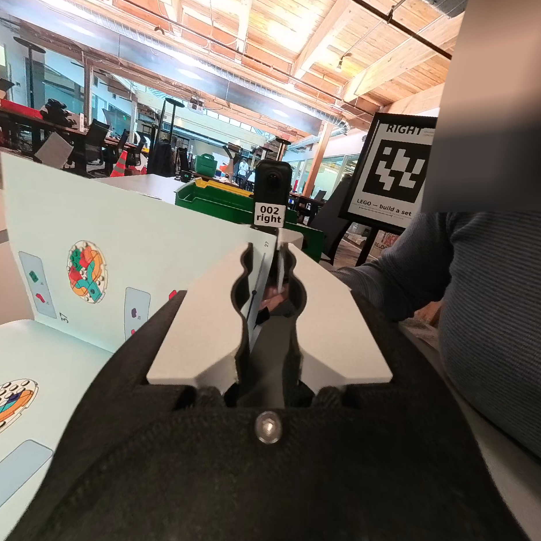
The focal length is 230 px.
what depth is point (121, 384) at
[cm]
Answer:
~6.2 centimeters
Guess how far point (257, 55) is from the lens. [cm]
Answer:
~493.0 centimeters
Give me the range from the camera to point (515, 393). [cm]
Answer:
~19.8 centimeters
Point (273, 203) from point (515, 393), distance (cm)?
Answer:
~29.7 centimeters
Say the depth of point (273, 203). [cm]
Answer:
~29.7 centimeters
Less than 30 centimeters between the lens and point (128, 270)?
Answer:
yep
